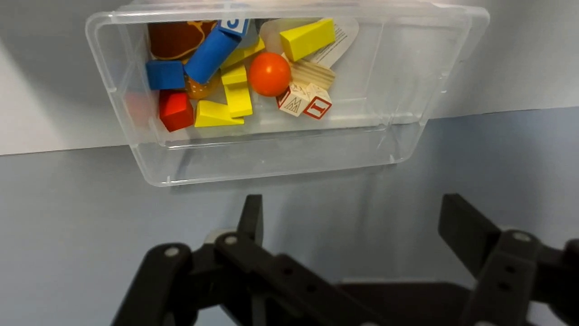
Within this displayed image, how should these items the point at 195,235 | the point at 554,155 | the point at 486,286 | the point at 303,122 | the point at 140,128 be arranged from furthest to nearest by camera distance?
the point at 554,155 → the point at 303,122 → the point at 195,235 → the point at 140,128 → the point at 486,286

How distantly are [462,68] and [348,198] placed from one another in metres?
0.28

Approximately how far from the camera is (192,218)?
1.377 ft

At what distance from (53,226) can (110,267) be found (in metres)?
0.10

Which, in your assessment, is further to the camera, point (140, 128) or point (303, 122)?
point (303, 122)

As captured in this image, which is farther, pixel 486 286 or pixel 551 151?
pixel 551 151

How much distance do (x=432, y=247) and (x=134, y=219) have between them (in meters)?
0.38

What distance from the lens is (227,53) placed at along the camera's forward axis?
353 mm

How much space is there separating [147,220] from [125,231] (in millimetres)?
27

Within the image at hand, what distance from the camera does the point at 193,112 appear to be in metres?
0.43

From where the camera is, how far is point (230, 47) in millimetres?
350

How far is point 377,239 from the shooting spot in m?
0.43

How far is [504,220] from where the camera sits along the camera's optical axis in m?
0.47

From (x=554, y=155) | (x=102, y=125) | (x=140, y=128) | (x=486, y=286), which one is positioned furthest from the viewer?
(x=554, y=155)

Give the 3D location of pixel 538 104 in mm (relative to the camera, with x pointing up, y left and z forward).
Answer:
(116, -473, 640)

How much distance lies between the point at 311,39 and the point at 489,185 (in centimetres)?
35.4

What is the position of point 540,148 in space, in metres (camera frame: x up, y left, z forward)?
(0.029, -0.433, 0.579)

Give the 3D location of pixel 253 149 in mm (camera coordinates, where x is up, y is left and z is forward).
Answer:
(24, 57, 493)

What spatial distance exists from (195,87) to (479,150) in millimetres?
466

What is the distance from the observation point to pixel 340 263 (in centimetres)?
40.2

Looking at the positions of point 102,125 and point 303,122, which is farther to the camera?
point 303,122

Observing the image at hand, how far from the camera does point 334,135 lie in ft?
1.71

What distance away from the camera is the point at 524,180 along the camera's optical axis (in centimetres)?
52.4
